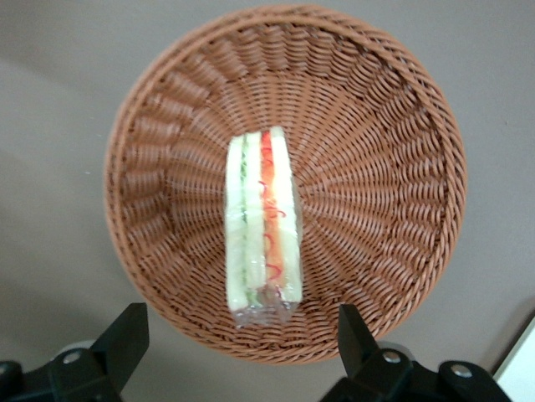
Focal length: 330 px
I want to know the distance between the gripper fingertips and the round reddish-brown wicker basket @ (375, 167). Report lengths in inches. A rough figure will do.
7 inches from the fingertips.
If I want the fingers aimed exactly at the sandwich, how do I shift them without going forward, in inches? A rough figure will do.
Roughly 0 inches right and 1 inch up.
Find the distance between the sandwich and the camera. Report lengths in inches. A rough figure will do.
It's roughly 9 inches from the lens.
